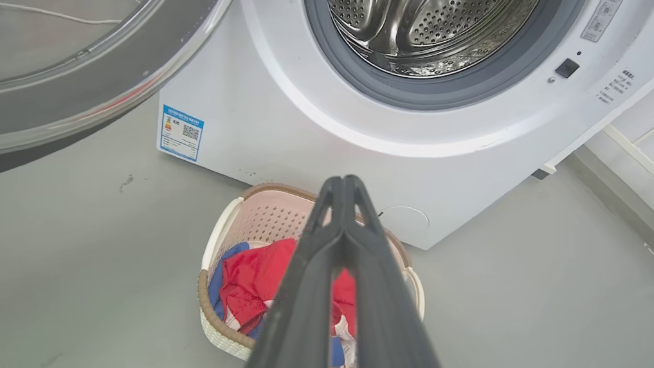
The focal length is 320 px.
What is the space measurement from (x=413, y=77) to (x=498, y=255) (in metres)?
0.638

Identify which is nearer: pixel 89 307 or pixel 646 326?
pixel 89 307

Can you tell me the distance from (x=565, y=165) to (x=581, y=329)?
37.97 inches

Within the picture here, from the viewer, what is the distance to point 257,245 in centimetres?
56.0

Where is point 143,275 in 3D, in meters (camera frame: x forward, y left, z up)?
(0.493, 0.277, -0.138)

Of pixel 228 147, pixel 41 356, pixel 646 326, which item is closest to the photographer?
pixel 41 356

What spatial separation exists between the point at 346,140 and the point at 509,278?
63.9cm

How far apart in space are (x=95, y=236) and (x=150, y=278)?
0.356ft

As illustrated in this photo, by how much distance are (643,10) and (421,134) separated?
0.311 metres

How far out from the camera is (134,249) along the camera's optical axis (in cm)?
51.1

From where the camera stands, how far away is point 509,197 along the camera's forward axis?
1.070 m

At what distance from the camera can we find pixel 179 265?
1.707 ft

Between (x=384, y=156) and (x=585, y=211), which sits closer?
(x=384, y=156)

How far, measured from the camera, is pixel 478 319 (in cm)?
69.7

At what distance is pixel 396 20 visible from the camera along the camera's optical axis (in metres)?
0.745

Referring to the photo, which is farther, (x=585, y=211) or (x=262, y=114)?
(x=585, y=211)

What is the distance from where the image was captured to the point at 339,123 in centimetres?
51.1

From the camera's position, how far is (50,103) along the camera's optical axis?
0.742 feet

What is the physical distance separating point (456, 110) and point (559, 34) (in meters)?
0.161

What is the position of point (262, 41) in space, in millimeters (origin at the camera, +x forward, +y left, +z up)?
(428, 89, 197)

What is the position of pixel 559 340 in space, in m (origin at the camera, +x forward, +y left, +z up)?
(0.750, -0.583, -0.395)

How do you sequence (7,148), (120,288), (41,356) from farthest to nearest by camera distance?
(120,288) → (41,356) → (7,148)

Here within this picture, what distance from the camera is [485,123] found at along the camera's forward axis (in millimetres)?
471
